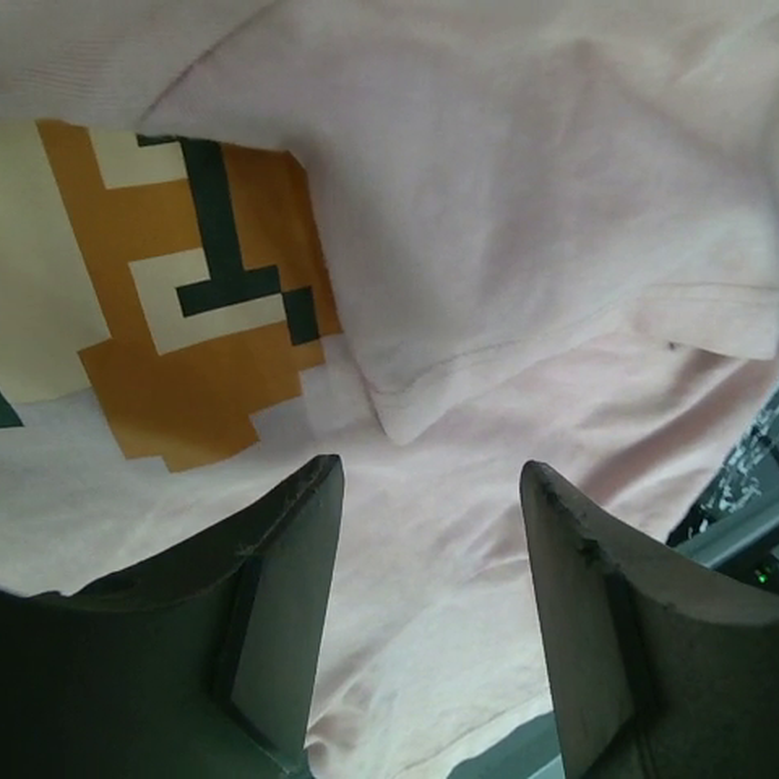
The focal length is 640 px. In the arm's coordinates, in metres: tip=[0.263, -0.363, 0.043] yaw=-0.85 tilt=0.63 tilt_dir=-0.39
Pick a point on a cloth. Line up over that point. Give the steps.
Cloth: at (589, 210)
Going straight down, the gripper lands at: (378, 422)
Error right in the picture ~ 0.045 m
Error up in the picture ~ 0.055 m
Picture right, in the arm's axes = (cos(yaw), sin(yaw)) = (cos(-0.85), sin(-0.85)) = (0.660, -0.751)
Picture up, in the arm's axes = (-sin(yaw), cos(yaw)) = (0.751, 0.660)
Move = error right * picture right + error up * picture up = 0.045 * (0.660, -0.751) + 0.055 * (0.751, 0.660) = (0.071, 0.003) m
New position = tip + move = (0.263, -0.363) + (0.071, 0.003) = (0.334, -0.360) m
Length of the move = sqrt(0.071**2 + 0.003**2) = 0.071 m
Already lined up (within 0.02 m)? 0.071 >= 0.02, so no
